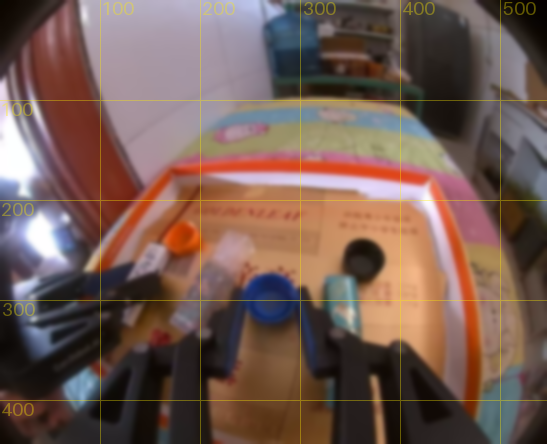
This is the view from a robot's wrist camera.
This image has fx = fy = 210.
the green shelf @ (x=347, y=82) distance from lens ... 79 cm
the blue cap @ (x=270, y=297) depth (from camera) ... 12 cm
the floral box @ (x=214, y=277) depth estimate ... 13 cm
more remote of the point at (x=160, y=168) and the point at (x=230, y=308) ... the point at (x=160, y=168)
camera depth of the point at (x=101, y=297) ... 9 cm
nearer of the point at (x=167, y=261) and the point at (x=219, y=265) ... the point at (x=219, y=265)
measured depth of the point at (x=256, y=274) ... 15 cm
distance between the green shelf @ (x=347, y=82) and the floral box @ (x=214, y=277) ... 112 cm
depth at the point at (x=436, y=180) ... 20 cm
